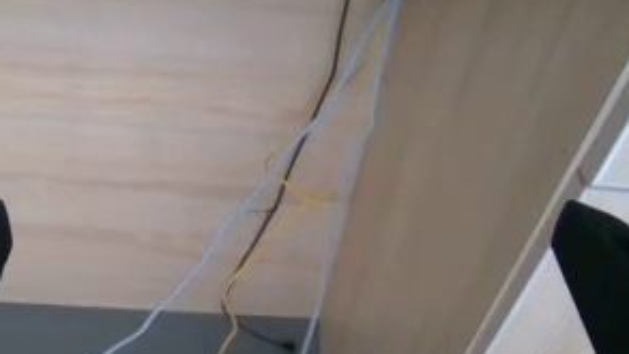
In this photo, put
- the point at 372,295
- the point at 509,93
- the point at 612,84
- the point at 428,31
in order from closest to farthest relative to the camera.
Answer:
1. the point at 612,84
2. the point at 509,93
3. the point at 428,31
4. the point at 372,295

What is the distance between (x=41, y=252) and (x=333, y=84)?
61.0cm

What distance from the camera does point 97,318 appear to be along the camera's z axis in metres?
1.316

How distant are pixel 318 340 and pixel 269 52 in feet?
1.936

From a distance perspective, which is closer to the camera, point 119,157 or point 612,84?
point 612,84

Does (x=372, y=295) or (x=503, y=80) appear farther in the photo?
(x=372, y=295)

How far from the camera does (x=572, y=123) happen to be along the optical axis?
46.9 cm

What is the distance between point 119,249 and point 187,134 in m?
0.295

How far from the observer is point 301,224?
119.2cm

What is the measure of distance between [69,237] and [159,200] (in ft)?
0.625

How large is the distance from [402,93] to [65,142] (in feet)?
1.687

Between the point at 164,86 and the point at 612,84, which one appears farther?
the point at 164,86

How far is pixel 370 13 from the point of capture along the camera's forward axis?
3.089 feet

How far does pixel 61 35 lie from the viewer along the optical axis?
956mm

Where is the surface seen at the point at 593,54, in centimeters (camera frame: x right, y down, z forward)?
(16.0, -6.9, 45.1)

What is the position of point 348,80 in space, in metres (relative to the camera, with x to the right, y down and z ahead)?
(0.044, -0.125, 0.997)

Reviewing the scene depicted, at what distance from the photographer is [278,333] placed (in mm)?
1334

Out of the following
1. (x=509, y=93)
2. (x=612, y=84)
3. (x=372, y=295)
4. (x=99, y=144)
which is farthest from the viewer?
(x=99, y=144)

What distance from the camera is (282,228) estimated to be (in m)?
1.200

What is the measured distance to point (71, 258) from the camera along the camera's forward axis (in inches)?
49.36

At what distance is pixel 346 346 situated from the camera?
1094mm

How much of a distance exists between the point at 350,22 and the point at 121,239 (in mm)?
549

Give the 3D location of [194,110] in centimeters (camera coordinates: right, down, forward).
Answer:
(-17.2, -9.3, 104.1)
